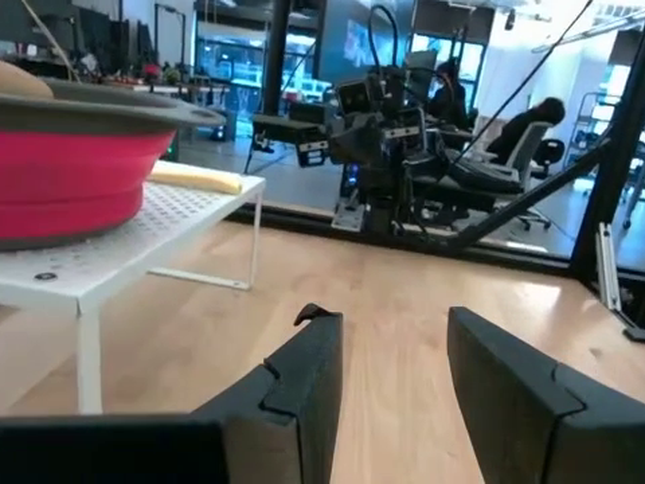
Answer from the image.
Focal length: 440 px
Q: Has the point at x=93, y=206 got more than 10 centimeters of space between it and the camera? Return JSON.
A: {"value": true}
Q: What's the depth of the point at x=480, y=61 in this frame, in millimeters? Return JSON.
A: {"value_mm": 3980}
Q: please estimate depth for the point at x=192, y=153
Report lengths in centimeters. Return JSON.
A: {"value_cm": 521.1}
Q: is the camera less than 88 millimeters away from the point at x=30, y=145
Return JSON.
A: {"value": false}
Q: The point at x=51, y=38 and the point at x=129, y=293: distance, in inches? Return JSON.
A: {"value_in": 181.7}
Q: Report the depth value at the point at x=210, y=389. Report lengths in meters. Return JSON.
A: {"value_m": 0.362}
